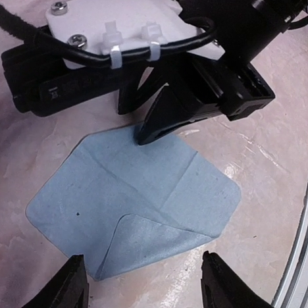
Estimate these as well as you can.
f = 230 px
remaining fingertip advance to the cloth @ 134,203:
3in
